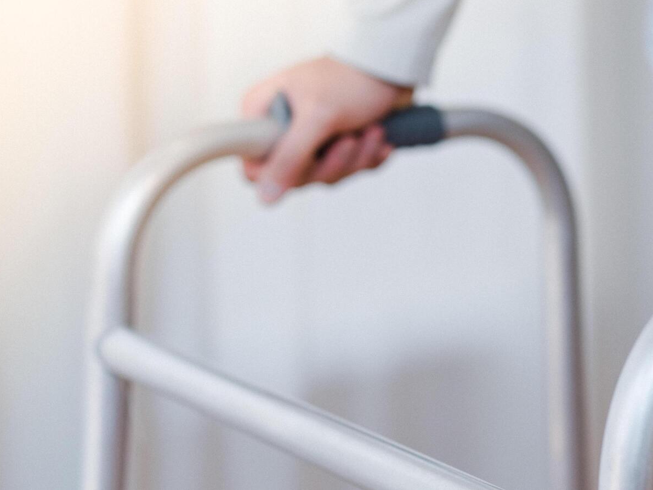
(1) How far from the camera would you say the walker handle grip at (392, 123) is in cm?
Solution: 98cm
(2) i need the depth for the surface at (72, 142)
Report lengths in cm.
Solution: 122cm
(3) Give me the depth of the surface at (159, 319). Report lengths in cm.
Solution: 131cm
(4) How much distance separates the camera from the surface at (204, 229) in cm?
Solution: 132cm
